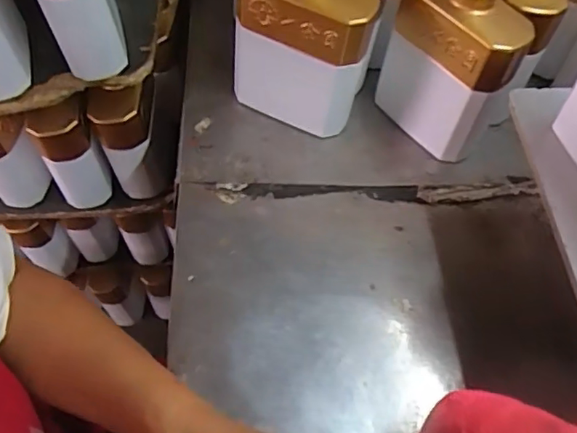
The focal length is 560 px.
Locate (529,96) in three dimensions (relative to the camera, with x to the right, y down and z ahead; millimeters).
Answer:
(179, -89, 414)

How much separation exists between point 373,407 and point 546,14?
329mm

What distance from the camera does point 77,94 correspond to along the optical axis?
56.3 centimetres

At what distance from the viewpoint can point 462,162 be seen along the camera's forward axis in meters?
0.518

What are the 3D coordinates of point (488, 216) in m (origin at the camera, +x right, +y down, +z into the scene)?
(0.176, 0.000, 0.490)

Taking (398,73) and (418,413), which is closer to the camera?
(418,413)

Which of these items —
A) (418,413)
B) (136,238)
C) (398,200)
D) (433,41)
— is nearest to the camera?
(418,413)

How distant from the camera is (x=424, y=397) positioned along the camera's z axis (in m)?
0.397

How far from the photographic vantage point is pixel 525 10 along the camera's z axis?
0.440 m

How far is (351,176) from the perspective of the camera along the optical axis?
0.504m

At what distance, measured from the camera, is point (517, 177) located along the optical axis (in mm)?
510

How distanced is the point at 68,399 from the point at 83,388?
23 millimetres

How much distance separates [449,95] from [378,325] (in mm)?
196

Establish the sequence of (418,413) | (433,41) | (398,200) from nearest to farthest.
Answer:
1. (418,413)
2. (433,41)
3. (398,200)

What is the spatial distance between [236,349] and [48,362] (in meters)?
0.127

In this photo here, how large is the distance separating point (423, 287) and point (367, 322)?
59 millimetres

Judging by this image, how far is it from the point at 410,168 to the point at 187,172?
0.663 feet

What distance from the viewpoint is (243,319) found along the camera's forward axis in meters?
0.417

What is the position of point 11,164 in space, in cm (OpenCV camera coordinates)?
(-31.0, -5.8, 62.4)

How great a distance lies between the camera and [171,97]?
66.3 centimetres

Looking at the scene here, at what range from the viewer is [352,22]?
16.60 inches

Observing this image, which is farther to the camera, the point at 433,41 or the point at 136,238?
the point at 136,238

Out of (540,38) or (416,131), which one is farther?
(416,131)
